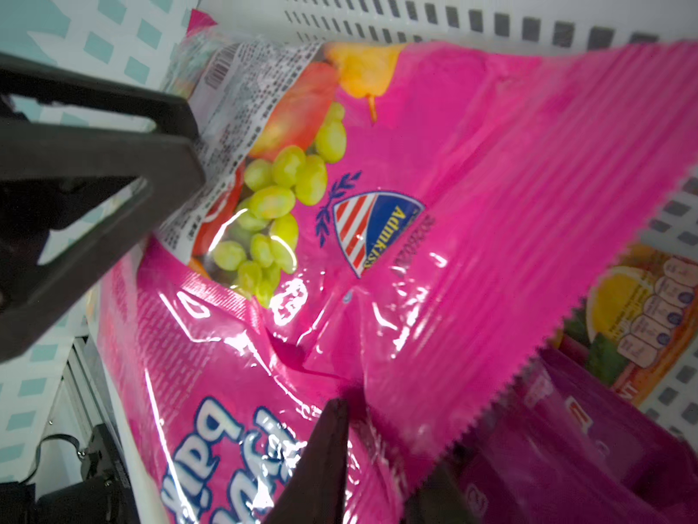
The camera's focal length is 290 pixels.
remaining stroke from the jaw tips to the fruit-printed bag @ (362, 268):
1.4 centimetres
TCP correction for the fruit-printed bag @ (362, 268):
Left: 0.3 centimetres, up: 4.5 centimetres
